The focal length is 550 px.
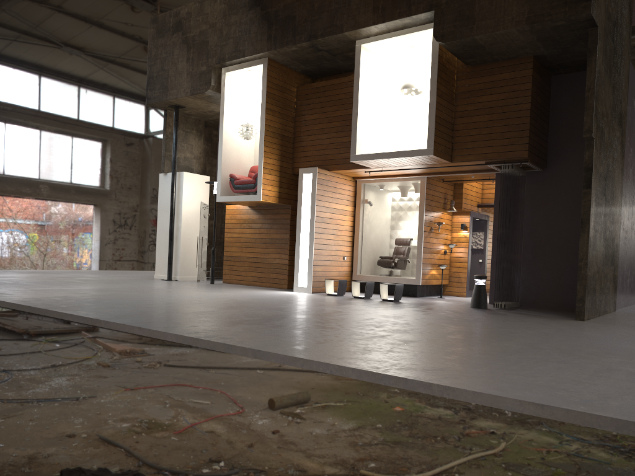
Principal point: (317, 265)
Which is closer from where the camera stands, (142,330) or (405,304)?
(142,330)

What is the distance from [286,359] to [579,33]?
8396 mm

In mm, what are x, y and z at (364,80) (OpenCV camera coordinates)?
(1064, -4141, 12318)

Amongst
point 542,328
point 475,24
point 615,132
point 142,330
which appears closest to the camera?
point 142,330

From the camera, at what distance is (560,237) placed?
11.8 metres

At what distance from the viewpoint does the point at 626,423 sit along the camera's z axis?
3.42 metres

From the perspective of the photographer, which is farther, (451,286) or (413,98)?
(451,286)

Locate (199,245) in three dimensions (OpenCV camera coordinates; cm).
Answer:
(-337, -56, 1573)

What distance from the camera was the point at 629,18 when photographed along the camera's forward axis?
11.9 m

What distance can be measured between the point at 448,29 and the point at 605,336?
6.31m

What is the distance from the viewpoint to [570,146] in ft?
38.4

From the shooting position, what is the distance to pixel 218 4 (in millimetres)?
14182

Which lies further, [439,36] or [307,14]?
[307,14]

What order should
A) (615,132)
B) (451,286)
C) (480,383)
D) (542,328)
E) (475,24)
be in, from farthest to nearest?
(451,286)
(615,132)
(475,24)
(542,328)
(480,383)

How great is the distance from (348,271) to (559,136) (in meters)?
6.00

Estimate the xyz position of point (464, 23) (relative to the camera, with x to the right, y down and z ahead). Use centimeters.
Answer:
(273, -448, 1019)

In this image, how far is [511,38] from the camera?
1007 centimetres

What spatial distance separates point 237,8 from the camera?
13774mm

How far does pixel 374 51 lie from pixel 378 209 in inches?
175

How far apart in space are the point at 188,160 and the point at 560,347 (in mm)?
13442

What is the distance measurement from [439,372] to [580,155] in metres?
8.91

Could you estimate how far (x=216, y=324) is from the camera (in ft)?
22.9

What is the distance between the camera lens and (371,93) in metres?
12.6
